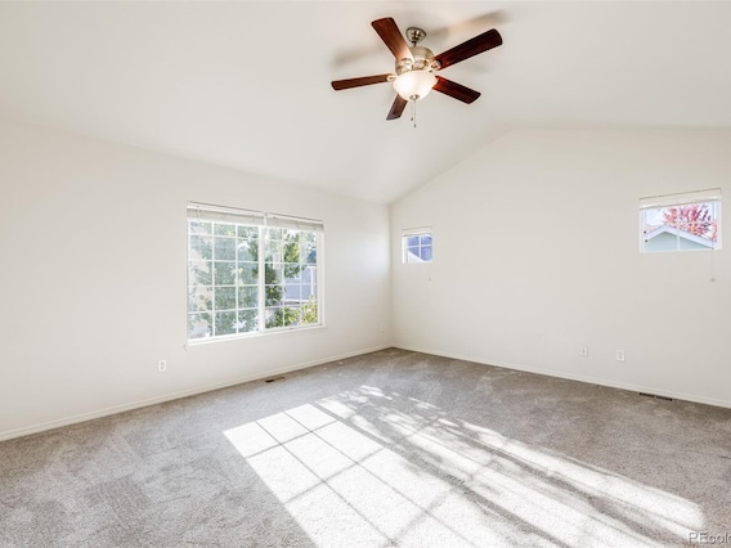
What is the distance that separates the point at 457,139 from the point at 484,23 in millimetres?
2031

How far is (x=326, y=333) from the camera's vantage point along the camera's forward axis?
16.3ft

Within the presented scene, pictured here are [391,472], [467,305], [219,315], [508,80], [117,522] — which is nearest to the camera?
[117,522]

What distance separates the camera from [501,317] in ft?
15.4

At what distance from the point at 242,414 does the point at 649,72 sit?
4.20 meters

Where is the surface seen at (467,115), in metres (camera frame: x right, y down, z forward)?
(1.13, -1.76, 3.93)

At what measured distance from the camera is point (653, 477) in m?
2.16

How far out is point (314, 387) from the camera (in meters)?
3.87

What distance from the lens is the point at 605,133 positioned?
12.7 ft

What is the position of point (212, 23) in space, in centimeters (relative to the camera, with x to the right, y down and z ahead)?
(-98, -161, 225)

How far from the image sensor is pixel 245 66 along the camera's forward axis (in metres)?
2.64

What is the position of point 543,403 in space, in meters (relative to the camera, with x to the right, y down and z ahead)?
(1.69, 1.23, 3.39)

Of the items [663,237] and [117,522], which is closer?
[117,522]

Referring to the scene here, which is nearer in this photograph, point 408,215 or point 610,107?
point 610,107

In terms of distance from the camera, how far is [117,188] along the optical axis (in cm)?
320

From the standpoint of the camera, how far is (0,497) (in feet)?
6.47

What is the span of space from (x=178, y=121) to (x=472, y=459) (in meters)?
3.60

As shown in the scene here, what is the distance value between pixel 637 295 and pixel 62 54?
17.3 feet

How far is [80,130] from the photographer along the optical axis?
9.74 ft

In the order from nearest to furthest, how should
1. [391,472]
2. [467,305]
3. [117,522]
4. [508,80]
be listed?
[117,522] → [391,472] → [508,80] → [467,305]

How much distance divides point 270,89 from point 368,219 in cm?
291

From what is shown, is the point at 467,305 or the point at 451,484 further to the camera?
the point at 467,305

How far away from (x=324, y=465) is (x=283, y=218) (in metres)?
3.04
